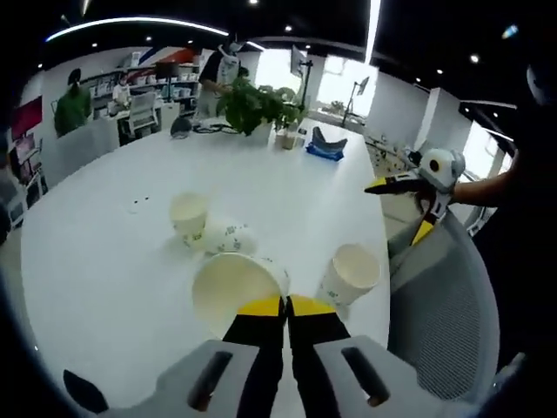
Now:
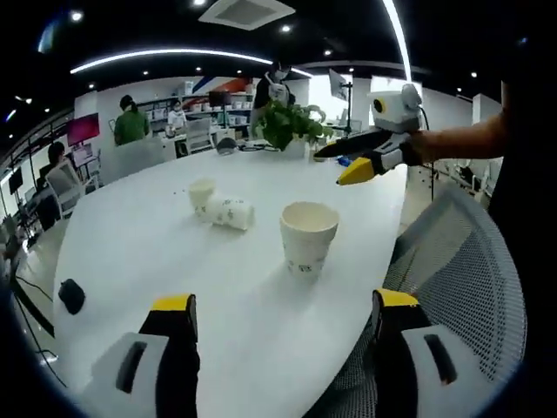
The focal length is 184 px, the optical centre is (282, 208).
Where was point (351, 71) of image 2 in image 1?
[307, 48]
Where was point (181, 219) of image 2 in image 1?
[161, 246]
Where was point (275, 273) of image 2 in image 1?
hidden
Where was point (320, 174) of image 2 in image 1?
[292, 165]
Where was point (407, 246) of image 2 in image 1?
[397, 252]
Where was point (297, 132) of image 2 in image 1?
[266, 117]
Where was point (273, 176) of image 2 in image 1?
[247, 170]
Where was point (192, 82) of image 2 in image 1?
[140, 52]
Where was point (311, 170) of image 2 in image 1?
[280, 159]
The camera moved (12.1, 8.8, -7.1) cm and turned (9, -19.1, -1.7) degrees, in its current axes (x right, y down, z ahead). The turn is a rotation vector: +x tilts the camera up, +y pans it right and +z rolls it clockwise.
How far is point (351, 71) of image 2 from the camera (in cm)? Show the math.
In image 1: (307, 48)
Lens distortion: too large to triangulate
Depth by eye ≈ 434.5 cm
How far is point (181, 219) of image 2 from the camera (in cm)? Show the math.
In image 1: (161, 246)
Lens distortion: too large to triangulate
Depth by eye ≈ 40.3 cm
